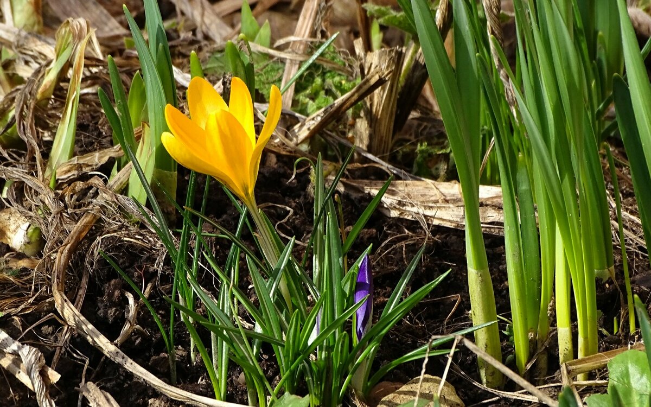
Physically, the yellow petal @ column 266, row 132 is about 35 millimetres in length.
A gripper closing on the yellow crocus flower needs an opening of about 43 millimetres.
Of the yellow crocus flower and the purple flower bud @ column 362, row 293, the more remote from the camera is the purple flower bud.
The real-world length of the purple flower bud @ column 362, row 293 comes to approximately 34 millimetres.
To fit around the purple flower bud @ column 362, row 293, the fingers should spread 7 millimetres.
